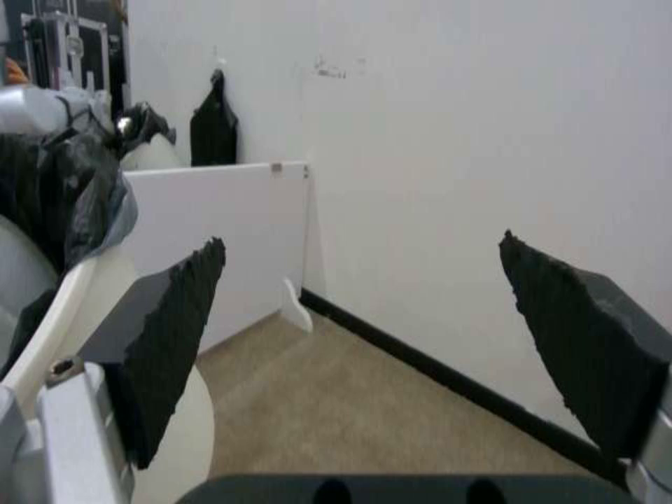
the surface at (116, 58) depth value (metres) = 2.202
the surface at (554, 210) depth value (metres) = 0.854
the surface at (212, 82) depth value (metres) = 1.433
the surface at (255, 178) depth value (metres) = 1.029
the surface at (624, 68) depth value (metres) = 0.739
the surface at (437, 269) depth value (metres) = 1.046
